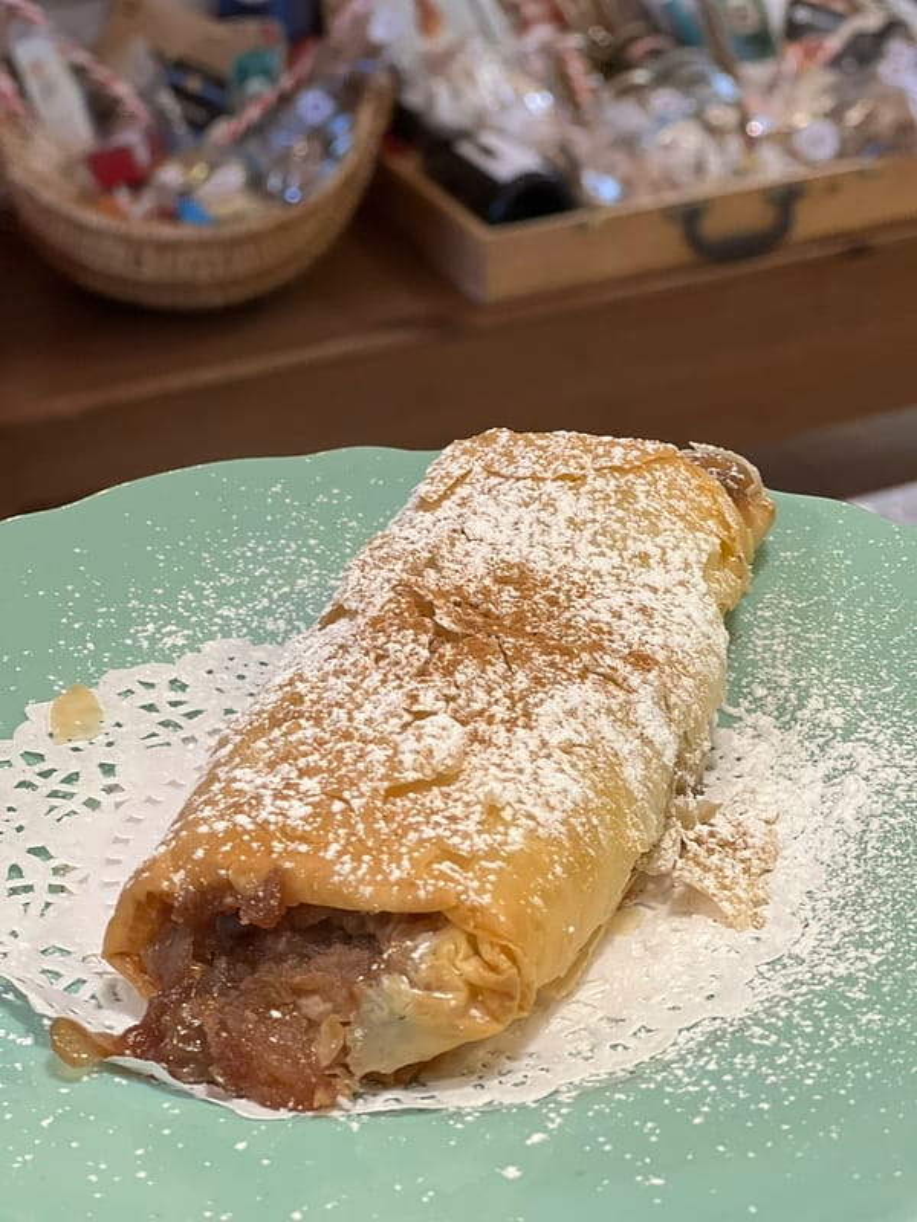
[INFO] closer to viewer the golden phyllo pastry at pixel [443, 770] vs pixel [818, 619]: The golden phyllo pastry at pixel [443, 770]
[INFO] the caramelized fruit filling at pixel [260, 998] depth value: 35.7 centimetres
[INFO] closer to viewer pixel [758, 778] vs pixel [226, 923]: Pixel [226, 923]
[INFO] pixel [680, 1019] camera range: 36.3 centimetres
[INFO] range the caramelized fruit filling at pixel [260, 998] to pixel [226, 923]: 1.4 centimetres
